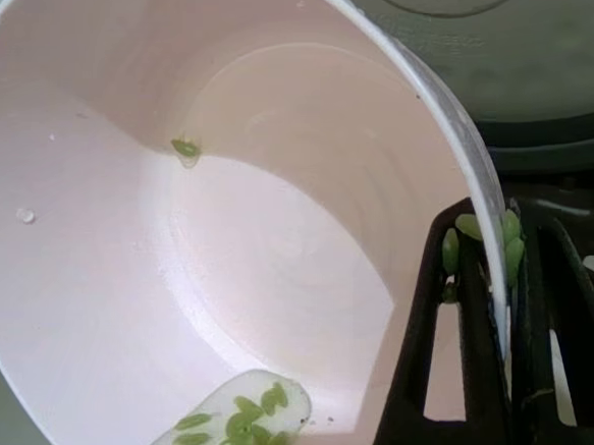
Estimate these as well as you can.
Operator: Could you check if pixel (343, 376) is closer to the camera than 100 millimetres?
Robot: Nope.
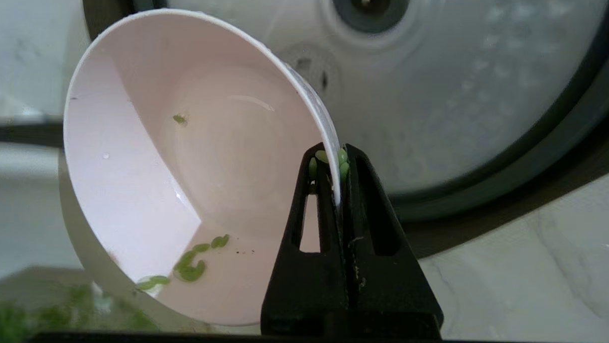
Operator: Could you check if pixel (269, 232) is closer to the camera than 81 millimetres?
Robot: Nope.
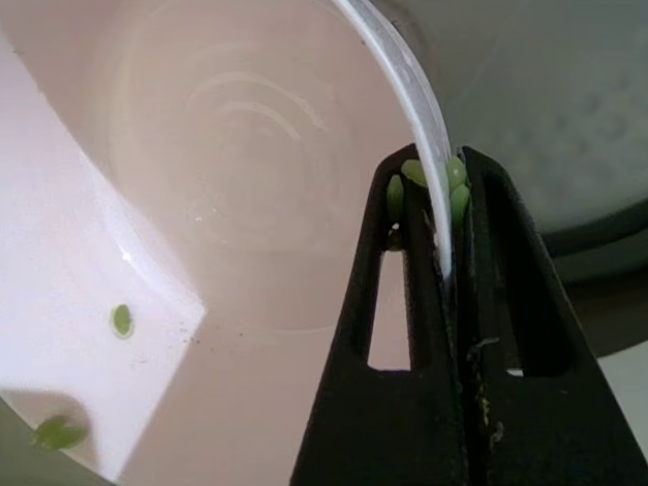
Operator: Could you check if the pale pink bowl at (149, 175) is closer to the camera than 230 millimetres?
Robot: Yep.
